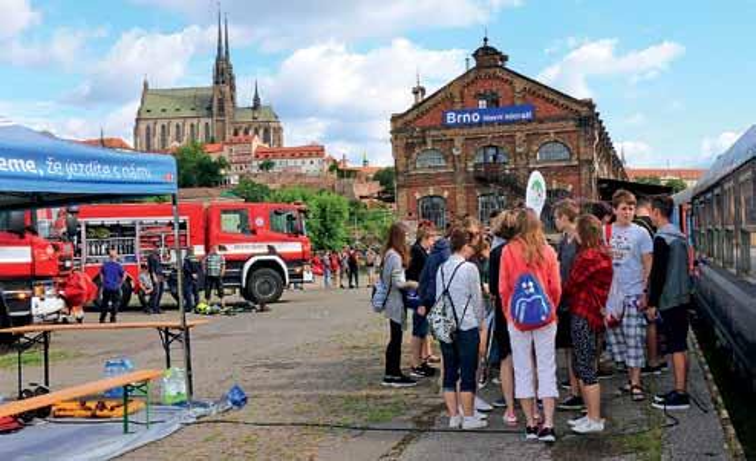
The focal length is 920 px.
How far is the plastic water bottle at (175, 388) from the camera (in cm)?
932.8
